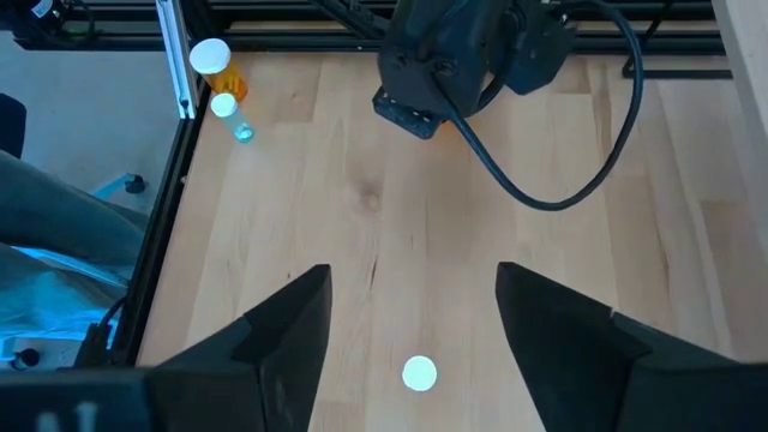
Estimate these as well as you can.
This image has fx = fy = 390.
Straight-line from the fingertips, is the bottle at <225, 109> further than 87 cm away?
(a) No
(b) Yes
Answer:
a
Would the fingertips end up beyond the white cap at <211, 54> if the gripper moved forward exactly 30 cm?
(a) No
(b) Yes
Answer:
a
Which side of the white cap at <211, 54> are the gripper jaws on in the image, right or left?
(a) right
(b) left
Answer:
a
